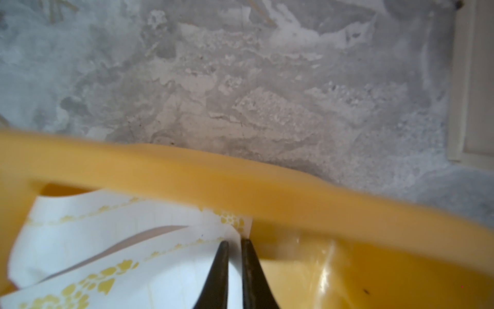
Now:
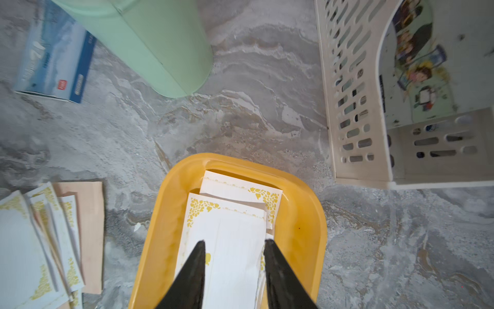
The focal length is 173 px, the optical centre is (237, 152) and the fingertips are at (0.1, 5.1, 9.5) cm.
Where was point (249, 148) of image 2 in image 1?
[227, 89]
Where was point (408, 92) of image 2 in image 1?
out of view
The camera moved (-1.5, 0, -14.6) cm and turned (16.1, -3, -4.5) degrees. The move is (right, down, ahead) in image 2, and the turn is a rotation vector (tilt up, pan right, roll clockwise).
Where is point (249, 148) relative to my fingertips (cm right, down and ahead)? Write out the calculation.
Match in image 1: (227, 89)
Lens distortion: small
Without the rotation = (227, 89) rotated by (-16.1, 3, 4.5) degrees = (239, 140)
Disparity in x = 239 - 249 = -10 px
Pixels from centre = 239 - 237 = 2 px
Depth = (focal length × move right - pixels from centre × move ahead) / disparity = (173 × (-1.5) - 2 × (-14.6)) / (-10) = (-259.5 - (-29.2)) / (-10) = -230.3 / (-10) = 23.0 cm
Right of the camera = (x - centre x) × depth / focal length = (249 - 237) × 23.0 / 173 = 1.6 cm
Down from the camera = (y - centre y) × depth / focal length = (148 - 152) × 23.0 / 173 = -0.5 cm
From the fingertips = (right, down, depth) - fingertips = (1.6, -0.5, 23.0) - (0.1, 5.1, 9.5) = (1.5, -5.6, 13.5) cm
Between the fingers? no
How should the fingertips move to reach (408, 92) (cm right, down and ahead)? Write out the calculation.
Match in image 1: out of view, so can't triangulate
Depth by eye ≈ 15.2 cm
Right of the camera ≈ 15.2 cm
Down from the camera ≈ -4.9 cm
From the fingertips = (right, down, depth) - fingertips = (15.2, -4.9, 15.2) - (0.1, 5.1, 9.5) = (15.1, -10.0, 5.7) cm
Between the fingers? no
